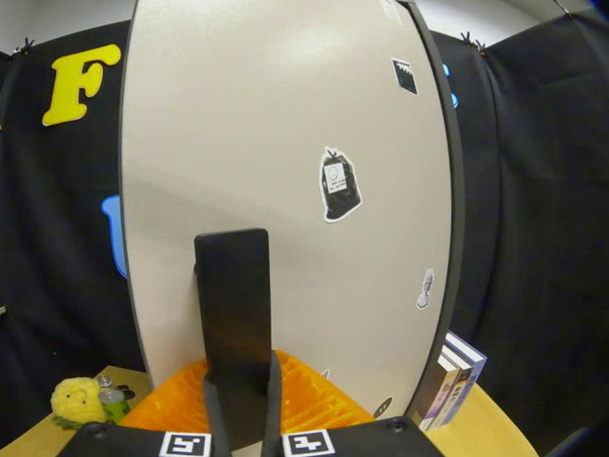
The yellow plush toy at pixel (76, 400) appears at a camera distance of 41.8 cm.
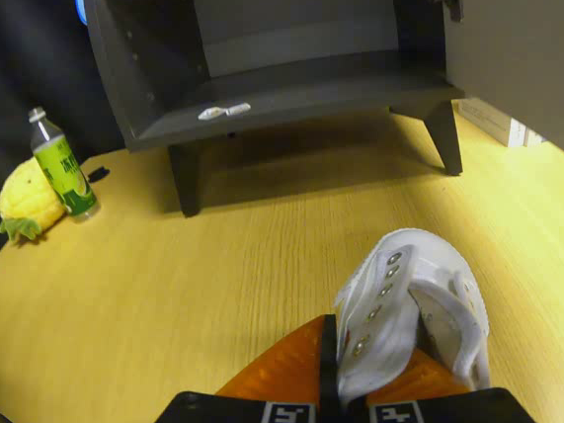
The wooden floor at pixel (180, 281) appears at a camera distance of 31.1 cm.
